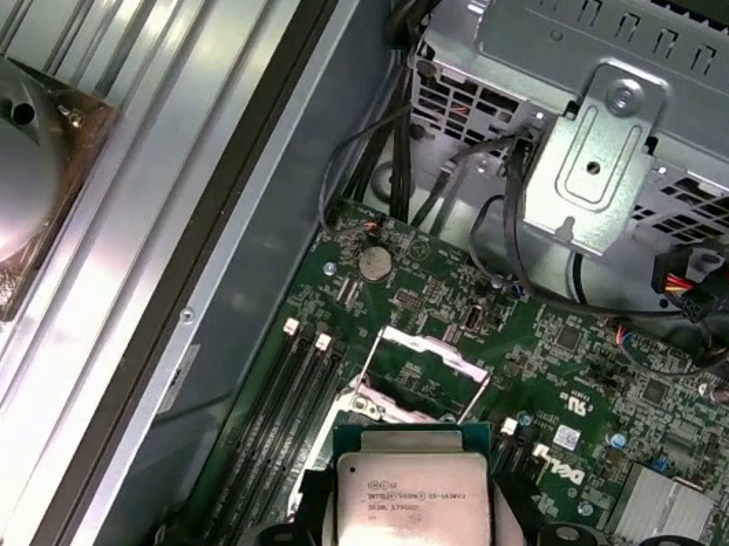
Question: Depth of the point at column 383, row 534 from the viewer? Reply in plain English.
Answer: Its depth is about 14.4 centimeters.

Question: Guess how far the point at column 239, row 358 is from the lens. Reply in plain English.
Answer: It's about 29.7 centimeters away.

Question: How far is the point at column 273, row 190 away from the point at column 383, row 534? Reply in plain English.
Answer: roughly 12.3 centimeters

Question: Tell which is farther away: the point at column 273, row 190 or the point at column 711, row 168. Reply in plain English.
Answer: Probably the point at column 711, row 168.

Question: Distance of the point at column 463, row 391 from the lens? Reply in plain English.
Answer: The depth is 31.7 centimeters.

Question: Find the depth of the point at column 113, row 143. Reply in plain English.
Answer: The point at column 113, row 143 sits about 37.1 centimeters away.

